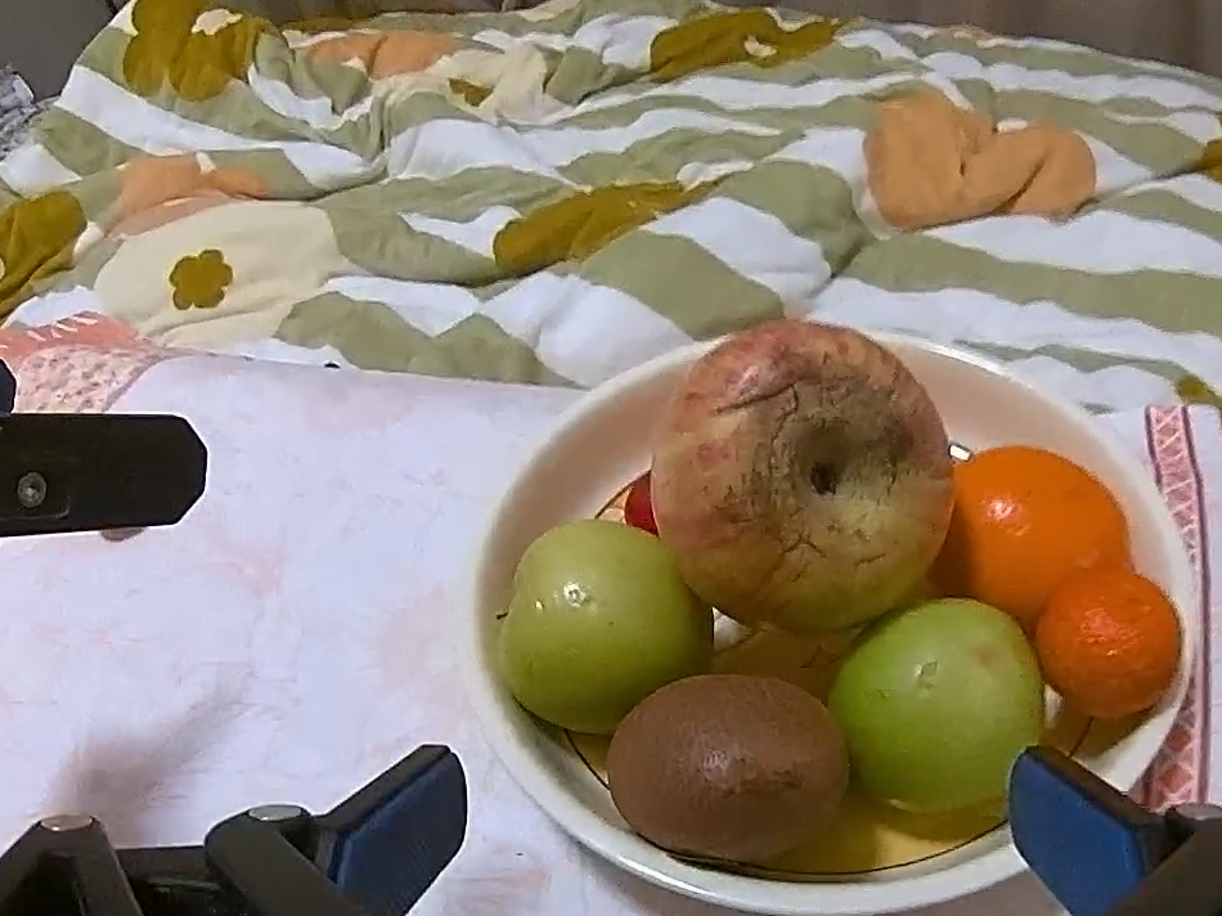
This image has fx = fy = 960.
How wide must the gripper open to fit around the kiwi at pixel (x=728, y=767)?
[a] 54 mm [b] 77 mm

a

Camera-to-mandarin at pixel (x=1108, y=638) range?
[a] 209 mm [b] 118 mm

a

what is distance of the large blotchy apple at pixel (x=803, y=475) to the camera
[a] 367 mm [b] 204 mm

b

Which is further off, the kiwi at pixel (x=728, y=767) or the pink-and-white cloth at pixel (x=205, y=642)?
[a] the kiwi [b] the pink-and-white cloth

b

